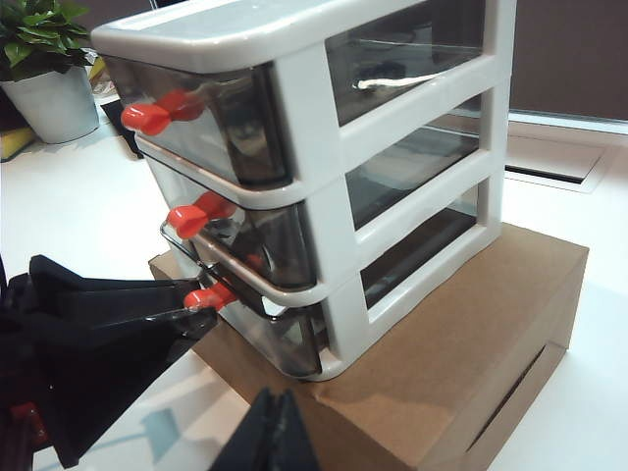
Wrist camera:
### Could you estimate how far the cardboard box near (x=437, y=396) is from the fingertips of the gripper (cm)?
~12.5 cm

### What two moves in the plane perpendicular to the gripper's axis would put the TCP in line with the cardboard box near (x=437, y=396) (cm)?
right by 6.0 cm / down by 8.4 cm

